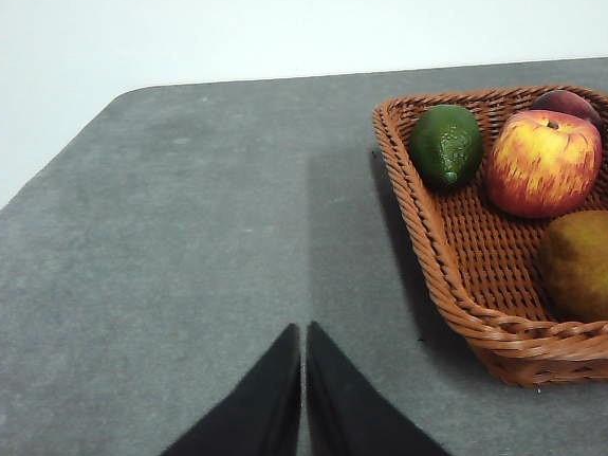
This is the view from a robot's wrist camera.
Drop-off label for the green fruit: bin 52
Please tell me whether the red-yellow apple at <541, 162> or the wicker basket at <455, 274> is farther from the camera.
the red-yellow apple
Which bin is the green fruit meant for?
Bin 52
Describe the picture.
A brown woven basket holding several fruits sits on the right side of a dark grey surface, with a dark gripper at the bottom edge.
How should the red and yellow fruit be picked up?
Gently, around its sides
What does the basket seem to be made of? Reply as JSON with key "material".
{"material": "wicker"}
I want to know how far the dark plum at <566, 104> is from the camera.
around 0.359 m
